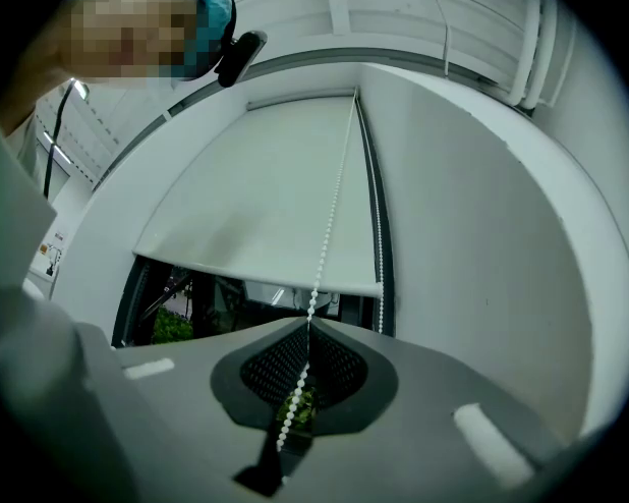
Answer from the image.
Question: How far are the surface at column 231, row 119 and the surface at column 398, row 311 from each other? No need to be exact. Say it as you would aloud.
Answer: one thousand one hundred sixty-three millimetres

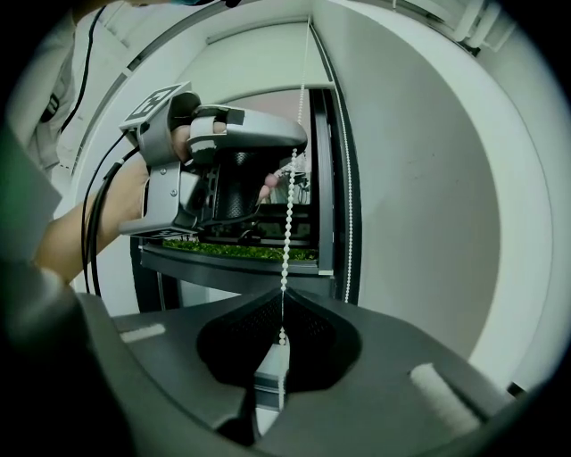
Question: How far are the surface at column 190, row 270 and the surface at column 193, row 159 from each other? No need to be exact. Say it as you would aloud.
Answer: three hundred sixty-three millimetres

